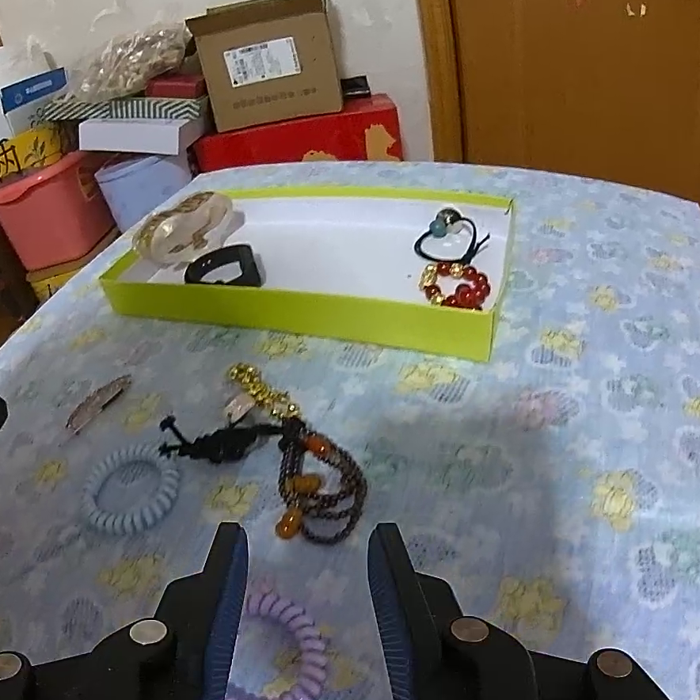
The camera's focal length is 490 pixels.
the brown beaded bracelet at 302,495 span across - 3.8 centimeters
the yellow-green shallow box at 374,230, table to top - 3.0 centimeters
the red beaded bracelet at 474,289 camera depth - 27.2 centimeters
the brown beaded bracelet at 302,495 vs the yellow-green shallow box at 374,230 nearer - The brown beaded bracelet
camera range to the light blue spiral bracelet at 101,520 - 21.8 centimeters
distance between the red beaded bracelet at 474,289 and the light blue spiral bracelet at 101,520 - 24.2 centimeters
